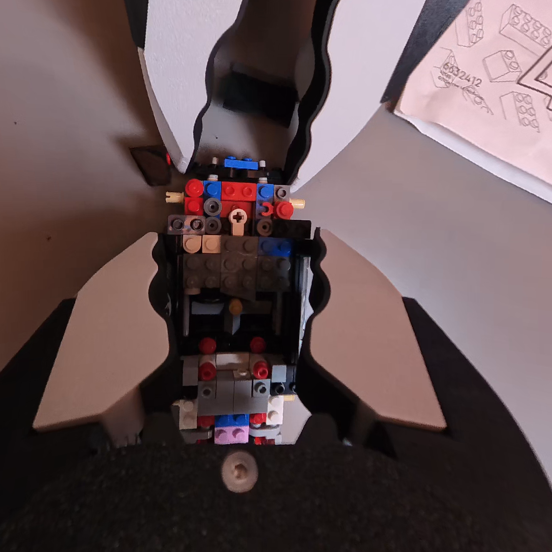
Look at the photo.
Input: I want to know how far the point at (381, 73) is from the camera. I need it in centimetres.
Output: Somewhere near 10.5 centimeters.
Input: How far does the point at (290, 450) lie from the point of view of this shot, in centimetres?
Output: I'd say 5.5 centimeters.
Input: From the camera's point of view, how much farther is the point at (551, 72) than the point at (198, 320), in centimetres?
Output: Just about 3.4 centimeters.
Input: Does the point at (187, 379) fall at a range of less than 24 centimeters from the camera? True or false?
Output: True.
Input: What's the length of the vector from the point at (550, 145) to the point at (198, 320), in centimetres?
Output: ~20.6 centimeters
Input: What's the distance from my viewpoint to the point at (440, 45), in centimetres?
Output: Looks like 16.4 centimeters.
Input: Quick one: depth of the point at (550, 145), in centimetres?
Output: 17.9 centimeters from the camera.
